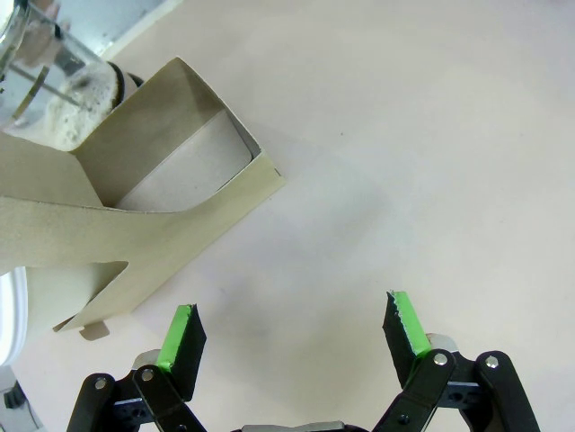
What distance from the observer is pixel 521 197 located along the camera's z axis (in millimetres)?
216

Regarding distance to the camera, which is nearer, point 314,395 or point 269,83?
point 314,395

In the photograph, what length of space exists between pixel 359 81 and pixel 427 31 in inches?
3.39

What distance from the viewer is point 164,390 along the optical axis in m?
0.080

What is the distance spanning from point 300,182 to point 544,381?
28.3cm

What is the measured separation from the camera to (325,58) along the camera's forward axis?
0.810ft

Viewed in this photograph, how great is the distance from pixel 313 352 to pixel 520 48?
0.334 meters

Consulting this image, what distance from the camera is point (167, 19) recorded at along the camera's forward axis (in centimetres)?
27.4

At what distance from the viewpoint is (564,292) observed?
0.665 ft

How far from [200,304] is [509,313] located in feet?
0.816

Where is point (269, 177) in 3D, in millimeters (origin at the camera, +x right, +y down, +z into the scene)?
(-12, -27, 207)

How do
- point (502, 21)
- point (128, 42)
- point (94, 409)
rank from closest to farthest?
point (94, 409) → point (502, 21) → point (128, 42)

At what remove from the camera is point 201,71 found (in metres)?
0.263

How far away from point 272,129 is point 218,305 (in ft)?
0.470

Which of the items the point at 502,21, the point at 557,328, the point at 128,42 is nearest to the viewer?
the point at 557,328

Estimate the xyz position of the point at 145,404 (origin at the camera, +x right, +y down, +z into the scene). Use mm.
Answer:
(-41, 54, 78)

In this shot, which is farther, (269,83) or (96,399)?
(269,83)

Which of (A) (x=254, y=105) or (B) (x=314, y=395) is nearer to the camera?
(B) (x=314, y=395)

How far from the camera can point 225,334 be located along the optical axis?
241 millimetres

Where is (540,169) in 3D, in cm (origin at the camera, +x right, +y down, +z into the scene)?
(21.4, -4.3, 21.4)

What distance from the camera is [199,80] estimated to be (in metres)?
0.179

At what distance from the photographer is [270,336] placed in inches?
9.28

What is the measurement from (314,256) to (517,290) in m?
0.170
